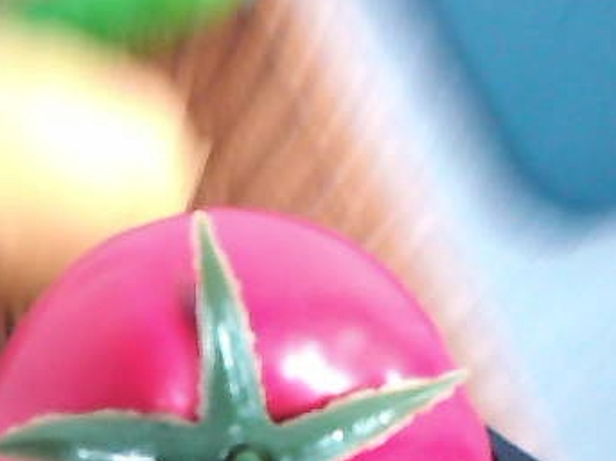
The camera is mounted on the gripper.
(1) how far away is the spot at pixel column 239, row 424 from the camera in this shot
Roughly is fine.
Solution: 102 millimetres
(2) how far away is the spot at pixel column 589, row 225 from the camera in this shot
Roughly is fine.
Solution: 301 millimetres
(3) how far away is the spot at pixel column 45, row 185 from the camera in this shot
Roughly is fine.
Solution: 191 millimetres
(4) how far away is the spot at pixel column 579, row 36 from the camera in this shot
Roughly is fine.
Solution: 345 millimetres
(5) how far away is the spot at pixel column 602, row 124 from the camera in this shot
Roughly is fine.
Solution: 323 millimetres
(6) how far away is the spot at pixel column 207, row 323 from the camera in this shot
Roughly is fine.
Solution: 107 millimetres
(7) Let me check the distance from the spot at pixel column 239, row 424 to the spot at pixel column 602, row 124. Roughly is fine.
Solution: 260 millimetres
